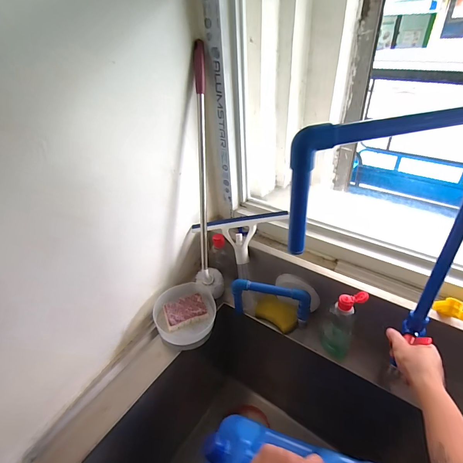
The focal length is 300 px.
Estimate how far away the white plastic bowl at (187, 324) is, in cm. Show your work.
Endpoints: (185, 283), (185, 349)
True size ≈ 16.3 cm
Size in pixels = 349 - 283 = 66 px
Distance = focal length * true size / size in pixels = 300 * 16.3 / 66 = 74.1 cm
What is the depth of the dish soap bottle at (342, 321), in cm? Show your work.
Endpoints: (361, 291), (334, 359)
True size ≈ 15.6 cm
Size in pixels = sqrt((361 - 334)^2 + (359 - 291)^2) = 73 px
Distance = focal length * true size / size in pixels = 300 * 15.6 / 73 = 64.1 cm
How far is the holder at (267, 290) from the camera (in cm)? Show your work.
Endpoints: (232, 293), (310, 306)
True size ≈ 18.8 cm
Size in pixels = sqrt((310 - 232)^2 + (306 - 293)^2) = 79 px
Distance = focal length * true size / size in pixels = 300 * 18.8 / 79 = 71.4 cm
